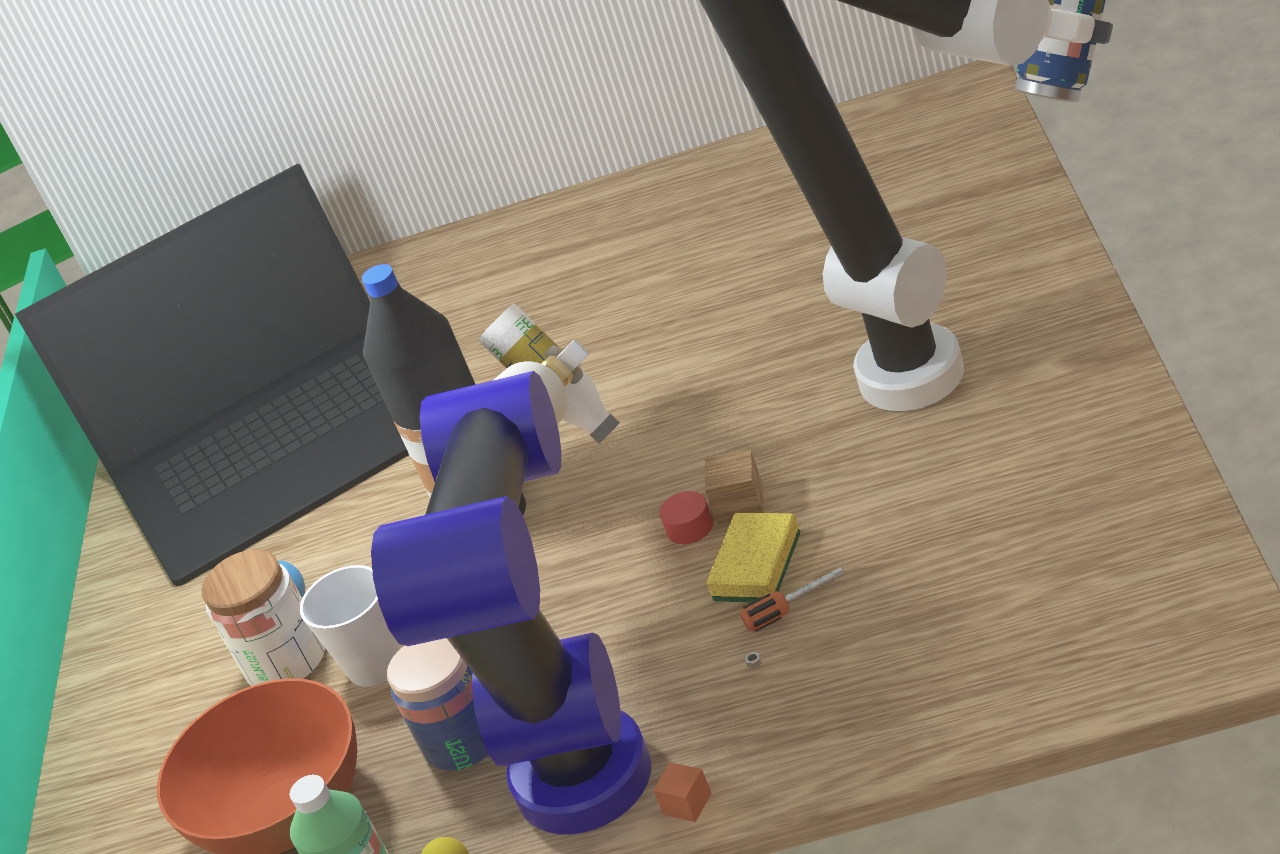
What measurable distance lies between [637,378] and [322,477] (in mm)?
356

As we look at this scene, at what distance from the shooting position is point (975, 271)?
2.22 m

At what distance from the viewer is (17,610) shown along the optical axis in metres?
2.21

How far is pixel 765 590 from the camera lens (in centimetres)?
191.2

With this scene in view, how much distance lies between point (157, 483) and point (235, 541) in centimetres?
17.8

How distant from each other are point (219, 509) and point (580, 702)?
27.85 inches

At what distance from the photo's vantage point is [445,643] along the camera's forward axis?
6.059ft

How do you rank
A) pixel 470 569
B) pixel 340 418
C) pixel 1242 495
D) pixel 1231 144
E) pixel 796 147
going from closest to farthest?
pixel 470 569
pixel 796 147
pixel 340 418
pixel 1242 495
pixel 1231 144

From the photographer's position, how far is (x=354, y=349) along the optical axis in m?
2.43

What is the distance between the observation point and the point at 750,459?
6.616 feet

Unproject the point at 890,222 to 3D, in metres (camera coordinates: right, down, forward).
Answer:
(0.236, -0.193, 1.974)

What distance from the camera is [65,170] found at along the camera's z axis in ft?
8.28

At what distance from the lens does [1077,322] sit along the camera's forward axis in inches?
82.97

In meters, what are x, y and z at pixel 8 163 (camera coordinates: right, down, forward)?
(-1.068, -0.446, 3.539)

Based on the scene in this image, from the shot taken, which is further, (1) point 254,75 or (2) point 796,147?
(1) point 254,75

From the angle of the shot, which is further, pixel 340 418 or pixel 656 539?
pixel 340 418

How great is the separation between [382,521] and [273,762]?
33.7cm

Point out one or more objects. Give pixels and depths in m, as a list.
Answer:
- cup (351, 623): 1.929 m
- bowl (255, 764): 1.933 m
